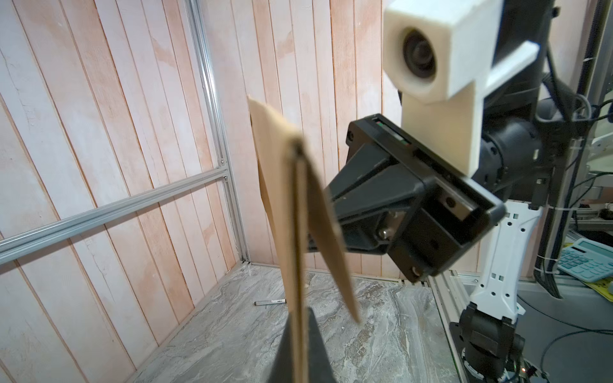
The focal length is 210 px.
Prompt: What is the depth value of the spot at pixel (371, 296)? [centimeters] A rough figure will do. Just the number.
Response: 65

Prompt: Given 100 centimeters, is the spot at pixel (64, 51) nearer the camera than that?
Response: yes

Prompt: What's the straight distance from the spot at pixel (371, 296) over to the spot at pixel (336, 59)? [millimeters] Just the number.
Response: 683

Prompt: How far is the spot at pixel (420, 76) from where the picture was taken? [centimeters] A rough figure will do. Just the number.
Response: 8

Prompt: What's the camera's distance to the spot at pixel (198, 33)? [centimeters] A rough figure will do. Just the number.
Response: 72

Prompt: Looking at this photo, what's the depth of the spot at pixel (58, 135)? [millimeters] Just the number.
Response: 435

